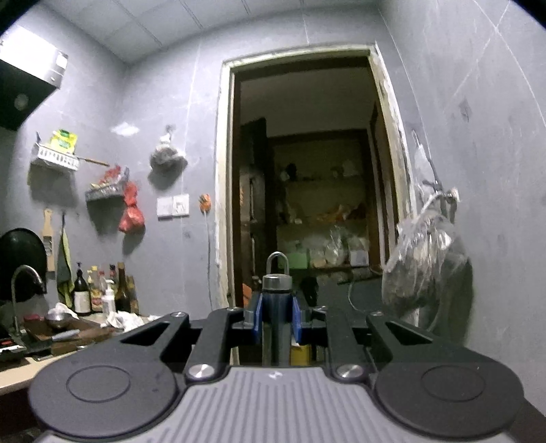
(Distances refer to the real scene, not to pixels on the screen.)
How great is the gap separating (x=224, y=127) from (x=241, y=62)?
0.39 metres

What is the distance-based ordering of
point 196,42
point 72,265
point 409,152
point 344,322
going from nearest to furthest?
point 344,322
point 409,152
point 72,265
point 196,42

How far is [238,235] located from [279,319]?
3.317 feet

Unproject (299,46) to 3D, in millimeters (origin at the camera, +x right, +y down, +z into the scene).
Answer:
(114, -916, 968)

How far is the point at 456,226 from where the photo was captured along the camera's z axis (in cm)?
65.8

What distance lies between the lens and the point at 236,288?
1.05 m

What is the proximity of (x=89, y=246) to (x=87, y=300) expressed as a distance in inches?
11.47

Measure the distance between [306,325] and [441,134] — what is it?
893mm

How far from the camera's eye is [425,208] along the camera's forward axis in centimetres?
65.8

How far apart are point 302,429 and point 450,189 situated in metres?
0.87

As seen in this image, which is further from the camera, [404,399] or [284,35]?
[284,35]

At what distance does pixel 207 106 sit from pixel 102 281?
3.343ft

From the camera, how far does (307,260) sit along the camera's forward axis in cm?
211.1

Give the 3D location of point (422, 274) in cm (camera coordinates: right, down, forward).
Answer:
(36.3, 9.6, 55.0)

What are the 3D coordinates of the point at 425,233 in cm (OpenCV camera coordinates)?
(38.9, -0.7, 58.0)

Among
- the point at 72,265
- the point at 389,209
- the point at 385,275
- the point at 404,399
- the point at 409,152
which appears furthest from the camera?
the point at 389,209

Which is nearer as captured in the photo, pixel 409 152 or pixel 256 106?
pixel 409 152

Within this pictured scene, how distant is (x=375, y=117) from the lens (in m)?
1.78

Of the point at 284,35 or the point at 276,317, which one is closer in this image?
the point at 276,317

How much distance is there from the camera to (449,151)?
25.21 inches

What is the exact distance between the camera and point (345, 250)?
2.10 metres

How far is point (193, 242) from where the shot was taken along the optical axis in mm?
1019

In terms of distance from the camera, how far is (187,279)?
1.02 meters
